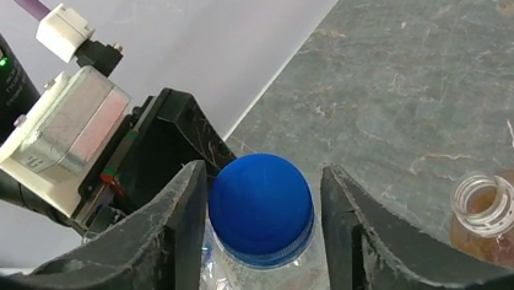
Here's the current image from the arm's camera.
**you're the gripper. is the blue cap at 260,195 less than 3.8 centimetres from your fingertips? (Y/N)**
Y.

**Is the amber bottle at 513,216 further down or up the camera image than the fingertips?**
Down.

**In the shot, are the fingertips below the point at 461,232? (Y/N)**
N.

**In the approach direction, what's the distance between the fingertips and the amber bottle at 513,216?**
2.6 centimetres.

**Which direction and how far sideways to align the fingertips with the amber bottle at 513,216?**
Right 11.9 centimetres.

